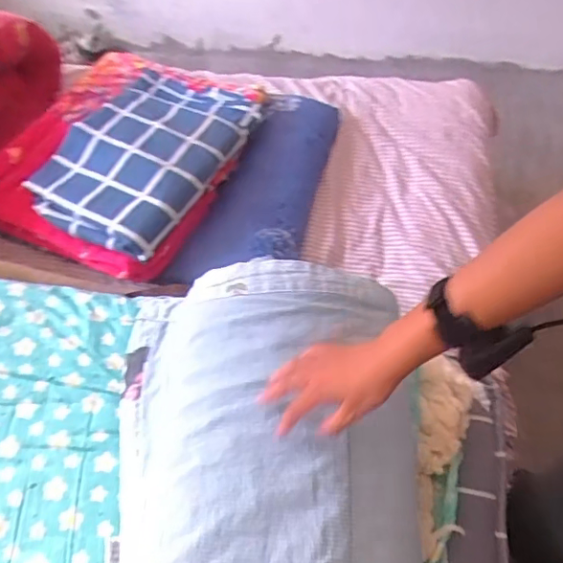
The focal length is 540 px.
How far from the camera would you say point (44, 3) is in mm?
1914

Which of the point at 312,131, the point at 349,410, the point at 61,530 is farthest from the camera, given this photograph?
the point at 312,131

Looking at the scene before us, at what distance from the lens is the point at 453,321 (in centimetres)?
46.6

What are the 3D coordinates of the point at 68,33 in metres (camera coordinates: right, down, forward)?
(-0.723, -0.840, 1.830)

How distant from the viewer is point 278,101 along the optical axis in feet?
3.71

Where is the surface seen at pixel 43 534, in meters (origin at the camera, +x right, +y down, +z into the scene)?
(-0.296, 0.315, 0.667)

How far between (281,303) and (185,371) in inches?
5.88

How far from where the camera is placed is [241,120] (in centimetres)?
105.0

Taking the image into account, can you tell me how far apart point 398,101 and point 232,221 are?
521mm

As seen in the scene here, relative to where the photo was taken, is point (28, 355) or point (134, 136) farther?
point (134, 136)

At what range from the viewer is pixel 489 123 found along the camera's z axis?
121.8 cm

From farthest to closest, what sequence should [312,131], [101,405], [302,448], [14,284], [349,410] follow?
[312,131] → [14,284] → [101,405] → [302,448] → [349,410]

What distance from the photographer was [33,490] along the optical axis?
69.2cm

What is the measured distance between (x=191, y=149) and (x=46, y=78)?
444 mm

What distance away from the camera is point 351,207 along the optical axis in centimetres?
109.6

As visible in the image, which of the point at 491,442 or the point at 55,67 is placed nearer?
the point at 491,442

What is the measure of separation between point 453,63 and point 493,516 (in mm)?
1680

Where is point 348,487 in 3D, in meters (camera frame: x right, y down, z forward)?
(0.073, 0.227, 0.593)

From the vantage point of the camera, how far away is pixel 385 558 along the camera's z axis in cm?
56.0

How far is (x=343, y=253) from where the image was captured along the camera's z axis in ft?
3.45

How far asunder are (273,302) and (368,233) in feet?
1.41

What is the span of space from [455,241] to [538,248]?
645 millimetres
